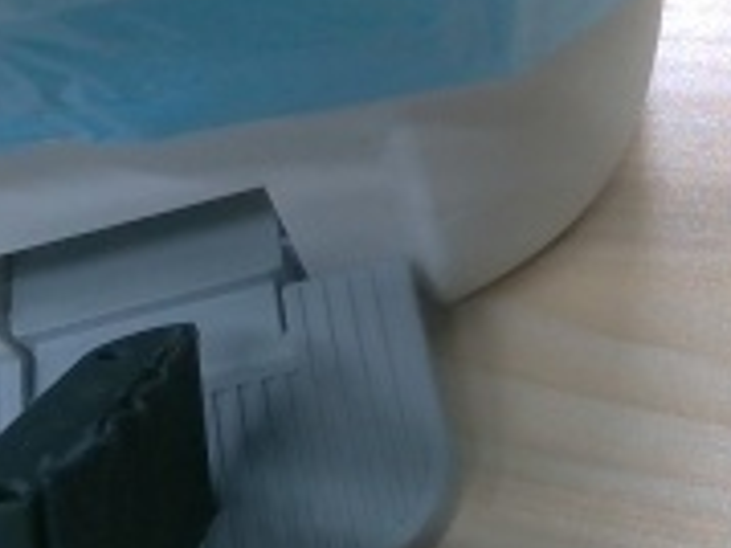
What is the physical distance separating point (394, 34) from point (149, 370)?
3.8cm

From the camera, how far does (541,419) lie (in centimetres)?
11.7

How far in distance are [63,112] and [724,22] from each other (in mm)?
116

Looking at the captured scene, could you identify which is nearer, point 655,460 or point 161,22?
point 161,22

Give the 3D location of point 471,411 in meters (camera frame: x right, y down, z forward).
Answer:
(0.015, 0.019, 0.120)

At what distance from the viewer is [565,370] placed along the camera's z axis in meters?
0.12

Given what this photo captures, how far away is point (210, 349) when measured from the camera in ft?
0.35

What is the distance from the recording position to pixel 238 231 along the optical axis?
0.413ft

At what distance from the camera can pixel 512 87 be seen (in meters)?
0.10

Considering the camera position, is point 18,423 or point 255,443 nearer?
point 18,423

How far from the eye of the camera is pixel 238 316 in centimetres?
11.4

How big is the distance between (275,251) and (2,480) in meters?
0.06

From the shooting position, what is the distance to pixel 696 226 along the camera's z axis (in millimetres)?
129

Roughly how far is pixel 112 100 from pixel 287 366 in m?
0.04

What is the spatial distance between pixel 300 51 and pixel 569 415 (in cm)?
6.1

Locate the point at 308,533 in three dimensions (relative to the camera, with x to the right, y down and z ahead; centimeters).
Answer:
(-0.7, 3.1, 10.4)

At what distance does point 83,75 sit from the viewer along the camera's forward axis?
0.08 metres

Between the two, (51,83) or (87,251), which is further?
(87,251)

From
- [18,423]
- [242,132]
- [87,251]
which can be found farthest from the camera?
[87,251]

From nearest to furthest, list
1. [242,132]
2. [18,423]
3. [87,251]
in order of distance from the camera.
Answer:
[18,423] → [242,132] → [87,251]

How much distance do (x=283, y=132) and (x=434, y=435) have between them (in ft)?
0.14

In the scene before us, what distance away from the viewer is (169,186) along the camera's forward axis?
0.10m

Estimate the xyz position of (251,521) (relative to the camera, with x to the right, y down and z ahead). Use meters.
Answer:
(-0.012, 0.027, 0.098)
